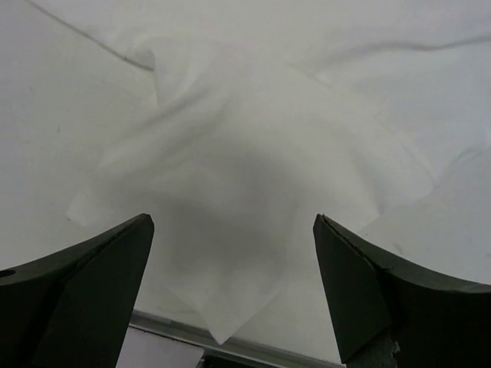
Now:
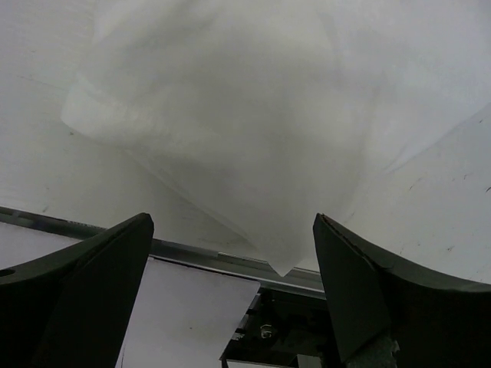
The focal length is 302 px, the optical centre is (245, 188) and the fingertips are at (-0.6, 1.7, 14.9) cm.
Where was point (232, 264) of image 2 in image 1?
[181, 331]
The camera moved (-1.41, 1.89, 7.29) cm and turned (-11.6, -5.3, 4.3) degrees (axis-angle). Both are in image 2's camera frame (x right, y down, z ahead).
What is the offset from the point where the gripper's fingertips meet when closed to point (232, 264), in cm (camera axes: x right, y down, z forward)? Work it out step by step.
Match in image 1: (181, 331)
Lens distortion: small
Without the rotation = (181, 331) rotated by (11.6, 5.3, -4.3) degrees = (221, 263)
Shift in x = 221 - 232 = -11 px
Pixels from centre = 221 - 245 = -24 px
Depth = (focal length * move right - pixels from centre * move ahead) / shift = (302 * (-1.41) - (-24) * 7.29) / (-11) = (-425.82 - (-174.96)) / (-11) = -250.86 / (-11) = 22.8 cm
Right of the camera = (x - centre x) * depth / focal length = (232 - 245) * 22.8 / 302 = -1.0 cm
Down from the camera = (y - centre y) * depth / focal length = (264 - 188) * 22.8 / 302 = 5.7 cm
From the fingertips = (right, down, depth) - fingertips = (-1.0, 5.7, 22.8) - (-0.6, 1.7, 14.9) = (-0.4, 4.0, 7.9) cm
Between the fingers? no
